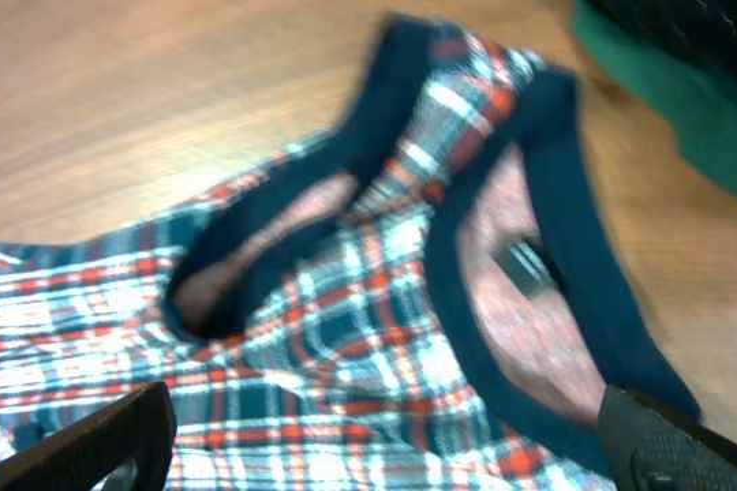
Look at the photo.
Would pulling the navy-trimmed armhole at (633, 366) toward the plaid at (326, 401) mean dragging it to the left in the image?
Yes.

If this photo were printed on thin paper and held up to a light, would the navy-trimmed armhole at (633, 366) look to the left or right of the plaid at (326, 401) when seen from the back?
Left.

